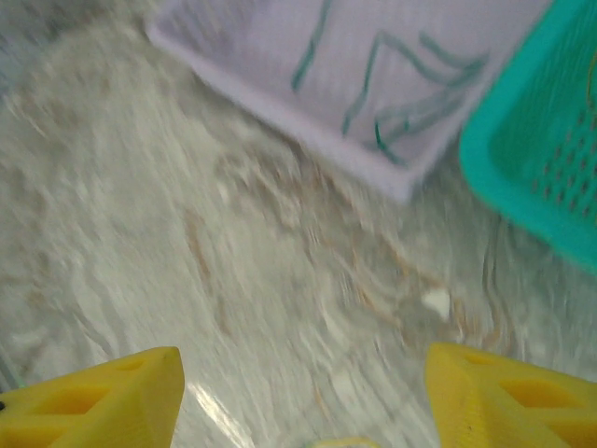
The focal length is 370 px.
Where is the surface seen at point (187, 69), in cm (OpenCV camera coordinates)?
(-11.8, -16.3, 38.1)

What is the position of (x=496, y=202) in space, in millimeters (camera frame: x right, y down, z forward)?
(93, -11, 170)

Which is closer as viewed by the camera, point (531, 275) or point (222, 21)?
point (531, 275)

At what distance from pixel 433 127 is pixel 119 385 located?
0.940 ft

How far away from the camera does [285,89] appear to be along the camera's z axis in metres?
0.340

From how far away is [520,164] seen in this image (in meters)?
0.267

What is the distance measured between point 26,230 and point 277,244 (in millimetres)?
277

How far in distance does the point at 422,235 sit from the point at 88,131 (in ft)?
1.184

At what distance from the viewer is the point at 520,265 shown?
0.836 ft

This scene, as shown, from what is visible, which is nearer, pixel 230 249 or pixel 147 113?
pixel 230 249

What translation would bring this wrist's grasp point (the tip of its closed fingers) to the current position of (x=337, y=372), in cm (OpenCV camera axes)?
(2.6, 7.3, 17.3)

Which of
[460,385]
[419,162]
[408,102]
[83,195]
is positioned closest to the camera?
[460,385]

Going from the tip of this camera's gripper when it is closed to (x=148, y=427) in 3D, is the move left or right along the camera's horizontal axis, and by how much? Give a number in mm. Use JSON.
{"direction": "left", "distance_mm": 33}

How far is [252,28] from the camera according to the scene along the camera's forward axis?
0.369 metres

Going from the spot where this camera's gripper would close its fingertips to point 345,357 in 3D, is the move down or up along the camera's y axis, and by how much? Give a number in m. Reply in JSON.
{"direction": "down", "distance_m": 0.063}

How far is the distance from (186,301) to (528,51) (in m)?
0.293

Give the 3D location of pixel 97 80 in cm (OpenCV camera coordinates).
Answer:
(-23.0, -16.4, 41.1)

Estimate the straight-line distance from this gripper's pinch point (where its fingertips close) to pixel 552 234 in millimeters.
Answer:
133

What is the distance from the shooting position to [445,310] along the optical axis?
0.851 feet

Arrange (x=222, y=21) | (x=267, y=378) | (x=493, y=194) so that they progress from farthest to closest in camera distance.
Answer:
1. (x=222, y=21)
2. (x=267, y=378)
3. (x=493, y=194)

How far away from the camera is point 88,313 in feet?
1.090

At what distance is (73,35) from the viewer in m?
0.442

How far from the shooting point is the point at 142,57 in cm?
40.2

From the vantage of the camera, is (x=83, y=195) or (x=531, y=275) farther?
(x=83, y=195)

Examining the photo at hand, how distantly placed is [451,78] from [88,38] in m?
0.416

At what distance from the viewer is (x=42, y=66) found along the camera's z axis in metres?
0.441

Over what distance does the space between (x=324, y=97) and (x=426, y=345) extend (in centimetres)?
22.3
